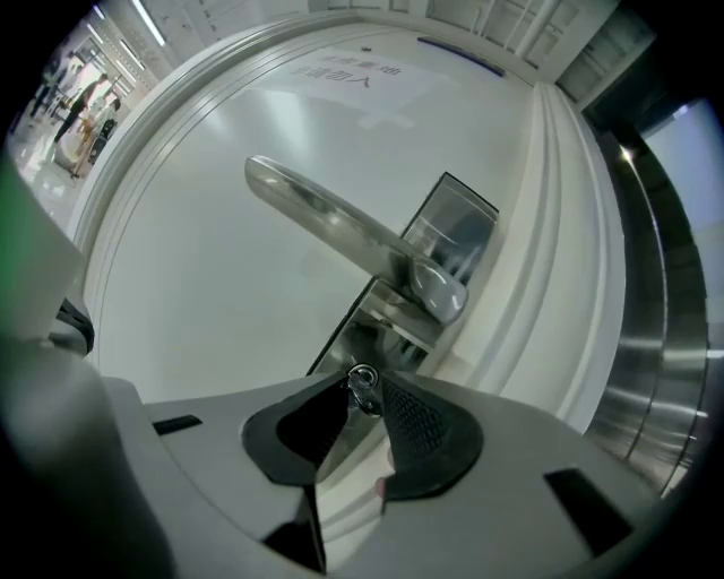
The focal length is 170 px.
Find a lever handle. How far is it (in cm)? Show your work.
Position in the image: (345, 227)
Edge pixels: (342, 253), (368, 215)
Apparent span = sqrt((368 - 342)**2 + (253 - 215)**2) = 46 px
Physical span ~ 2.1 cm
Distance = focal length * physical span / apparent span = 170 * 2.1 / 46 = 7.8 cm
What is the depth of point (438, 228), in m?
0.137
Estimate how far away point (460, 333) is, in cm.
13.0
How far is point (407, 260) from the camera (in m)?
0.071
